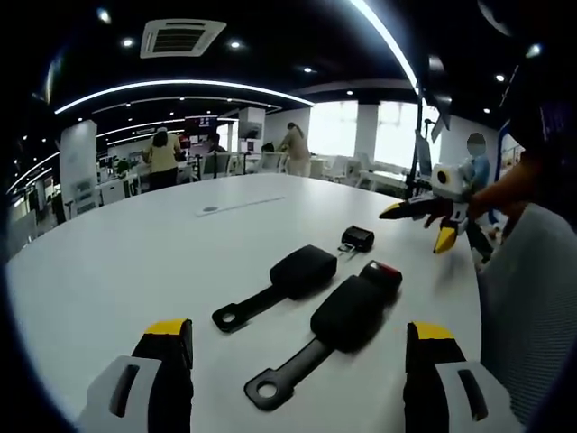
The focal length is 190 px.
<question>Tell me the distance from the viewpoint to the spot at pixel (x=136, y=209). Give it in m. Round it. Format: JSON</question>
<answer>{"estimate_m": 0.49}</answer>
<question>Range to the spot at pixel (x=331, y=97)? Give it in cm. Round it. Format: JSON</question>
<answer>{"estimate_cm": 455}</answer>
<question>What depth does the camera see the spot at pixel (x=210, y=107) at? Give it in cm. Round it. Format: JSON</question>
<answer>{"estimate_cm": 506}</answer>
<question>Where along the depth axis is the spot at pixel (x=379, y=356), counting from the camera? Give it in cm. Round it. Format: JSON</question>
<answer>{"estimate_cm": 15}</answer>
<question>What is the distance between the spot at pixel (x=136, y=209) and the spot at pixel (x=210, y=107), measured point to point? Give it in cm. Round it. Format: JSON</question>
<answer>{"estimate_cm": 663}</answer>
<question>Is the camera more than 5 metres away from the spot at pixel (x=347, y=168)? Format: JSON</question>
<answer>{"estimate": false}</answer>
